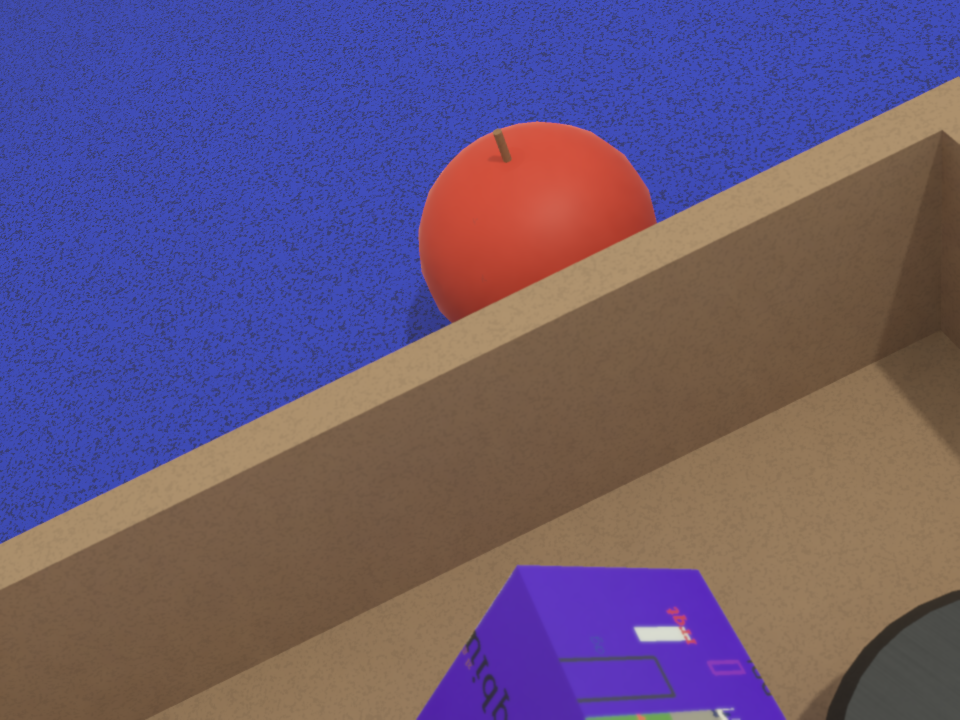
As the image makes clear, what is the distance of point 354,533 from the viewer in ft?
0.931

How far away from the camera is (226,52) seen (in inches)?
20.84

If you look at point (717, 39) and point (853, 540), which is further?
point (717, 39)

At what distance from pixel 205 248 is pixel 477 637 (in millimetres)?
277

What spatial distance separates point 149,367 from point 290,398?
6.5 cm

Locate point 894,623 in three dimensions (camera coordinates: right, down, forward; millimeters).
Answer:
(85, 54, 230)

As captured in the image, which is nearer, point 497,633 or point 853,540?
point 497,633

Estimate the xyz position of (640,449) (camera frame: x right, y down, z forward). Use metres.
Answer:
(0.043, 0.024, 0.300)

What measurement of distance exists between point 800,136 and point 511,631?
0.806ft

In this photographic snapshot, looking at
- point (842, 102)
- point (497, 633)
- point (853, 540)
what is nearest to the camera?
point (497, 633)

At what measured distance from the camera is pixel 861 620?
26.5cm

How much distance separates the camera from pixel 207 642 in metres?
0.294

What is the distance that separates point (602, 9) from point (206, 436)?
23.7 centimetres

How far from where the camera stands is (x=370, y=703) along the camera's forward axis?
0.290m

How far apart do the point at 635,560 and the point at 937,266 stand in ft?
0.358

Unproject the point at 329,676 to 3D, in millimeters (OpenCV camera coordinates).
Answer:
(-40, 84, 299)

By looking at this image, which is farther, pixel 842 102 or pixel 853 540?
pixel 842 102

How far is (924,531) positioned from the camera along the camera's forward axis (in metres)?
0.275

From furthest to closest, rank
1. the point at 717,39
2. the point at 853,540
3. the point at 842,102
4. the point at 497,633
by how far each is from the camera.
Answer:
1. the point at 717,39
2. the point at 842,102
3. the point at 853,540
4. the point at 497,633

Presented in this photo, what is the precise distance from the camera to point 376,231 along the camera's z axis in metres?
0.414

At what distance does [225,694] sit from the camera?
30.5cm

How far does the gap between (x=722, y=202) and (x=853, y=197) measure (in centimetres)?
3.0

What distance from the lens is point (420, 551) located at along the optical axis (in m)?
0.298
